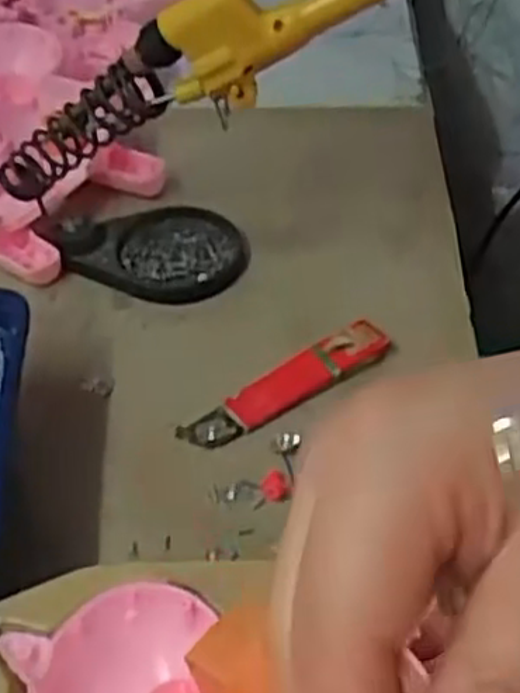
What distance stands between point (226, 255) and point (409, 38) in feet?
0.792

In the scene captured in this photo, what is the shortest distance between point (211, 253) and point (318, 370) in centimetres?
9.9

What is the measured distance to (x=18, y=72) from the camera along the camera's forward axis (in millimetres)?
544

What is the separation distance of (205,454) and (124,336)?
0.280ft

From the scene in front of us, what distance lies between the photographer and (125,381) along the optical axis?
440mm

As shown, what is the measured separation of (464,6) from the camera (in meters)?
0.815

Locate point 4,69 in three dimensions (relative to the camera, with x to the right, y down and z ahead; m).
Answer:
(-0.145, -0.158, 0.547)

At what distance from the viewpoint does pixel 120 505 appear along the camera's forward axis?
38.4 cm

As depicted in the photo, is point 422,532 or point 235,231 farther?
point 235,231

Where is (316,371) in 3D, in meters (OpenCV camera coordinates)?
(0.026, 0.012, 0.426)

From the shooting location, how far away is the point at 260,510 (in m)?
0.382

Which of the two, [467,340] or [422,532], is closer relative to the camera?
[422,532]

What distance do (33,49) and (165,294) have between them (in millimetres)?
183

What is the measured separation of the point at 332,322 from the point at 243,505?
0.118 meters

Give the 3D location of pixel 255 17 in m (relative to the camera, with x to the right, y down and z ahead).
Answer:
(-0.002, -0.138, 0.394)

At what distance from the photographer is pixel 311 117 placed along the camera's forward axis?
22.19 inches

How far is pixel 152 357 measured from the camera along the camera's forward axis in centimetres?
44.8

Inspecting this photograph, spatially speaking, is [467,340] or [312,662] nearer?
[312,662]

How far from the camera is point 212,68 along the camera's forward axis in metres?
0.408

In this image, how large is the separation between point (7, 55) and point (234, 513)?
31.6cm

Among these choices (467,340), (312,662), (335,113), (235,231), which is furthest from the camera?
(335,113)

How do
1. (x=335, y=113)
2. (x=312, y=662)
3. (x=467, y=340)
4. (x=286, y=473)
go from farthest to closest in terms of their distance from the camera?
(x=335, y=113) > (x=467, y=340) > (x=286, y=473) > (x=312, y=662)

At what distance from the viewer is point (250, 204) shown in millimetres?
518
